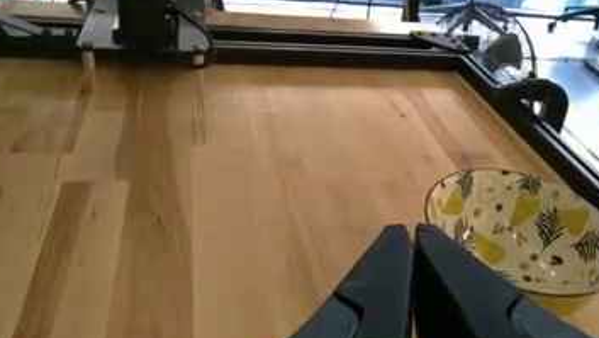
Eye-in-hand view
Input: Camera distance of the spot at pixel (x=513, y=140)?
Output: It's 53.2 centimetres away.
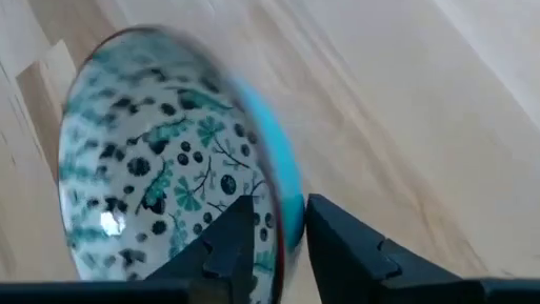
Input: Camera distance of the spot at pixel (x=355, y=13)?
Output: It's 16.7 centimetres away.
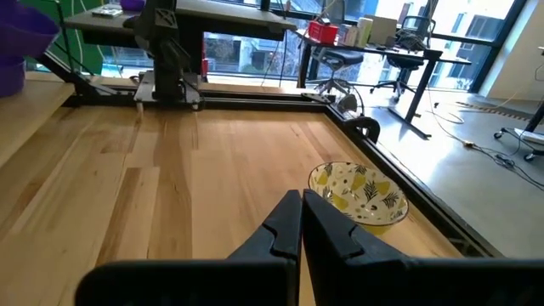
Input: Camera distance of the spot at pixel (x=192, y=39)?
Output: It's 100.3 centimetres away.
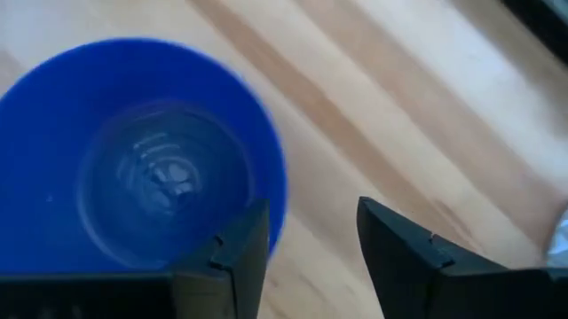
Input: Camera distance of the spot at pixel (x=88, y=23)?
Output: It's 15.9 centimetres away.
